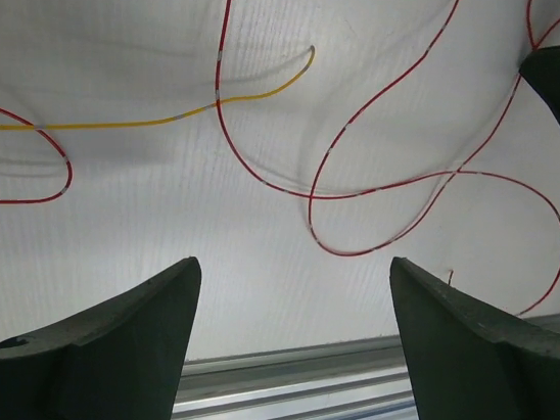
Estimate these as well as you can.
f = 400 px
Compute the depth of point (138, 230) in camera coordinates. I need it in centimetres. 20.0
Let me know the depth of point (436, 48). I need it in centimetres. 20.3
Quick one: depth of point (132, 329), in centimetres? 9.1
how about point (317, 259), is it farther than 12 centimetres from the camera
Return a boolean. True
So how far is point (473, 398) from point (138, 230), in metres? 0.166
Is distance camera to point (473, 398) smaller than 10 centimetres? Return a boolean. True
